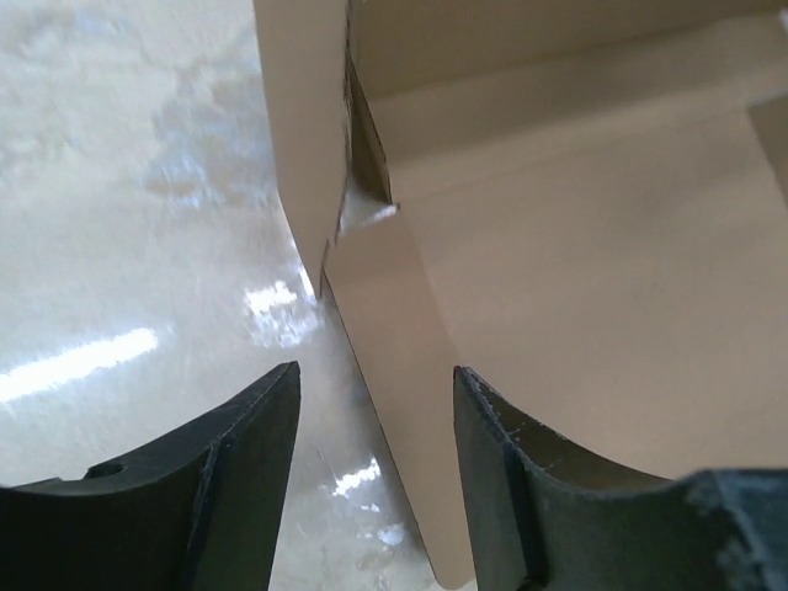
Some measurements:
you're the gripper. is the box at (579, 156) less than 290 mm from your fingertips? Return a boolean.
True

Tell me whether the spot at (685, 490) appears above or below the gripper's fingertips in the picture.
Below

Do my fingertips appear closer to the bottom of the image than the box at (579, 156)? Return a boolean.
True

